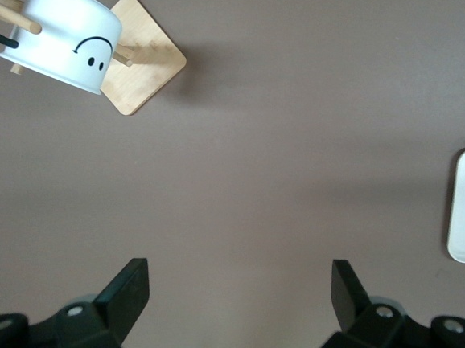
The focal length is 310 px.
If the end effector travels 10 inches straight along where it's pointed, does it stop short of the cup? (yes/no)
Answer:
no
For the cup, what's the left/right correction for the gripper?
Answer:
left by 6.8 inches
